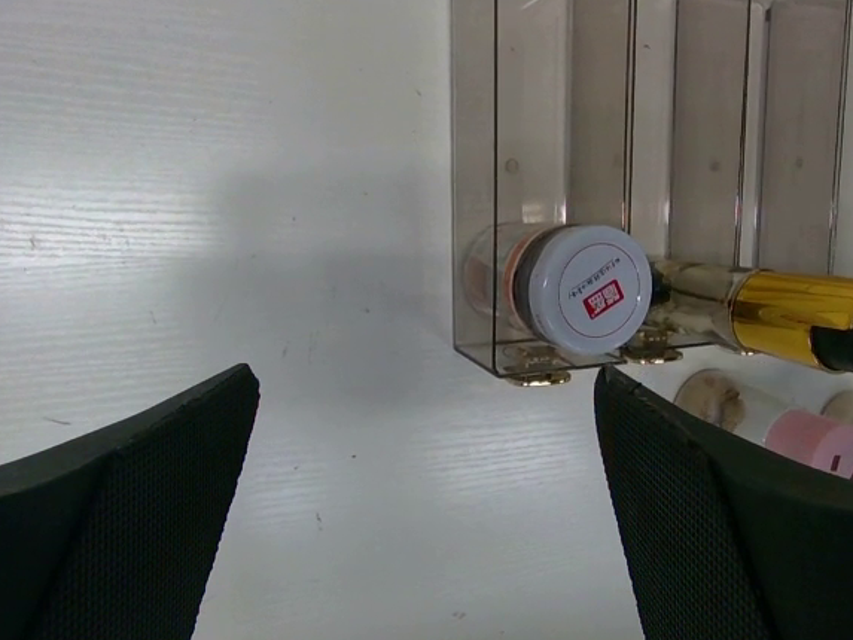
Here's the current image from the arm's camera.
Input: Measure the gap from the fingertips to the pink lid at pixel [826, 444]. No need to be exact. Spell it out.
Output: twenty-nine centimetres
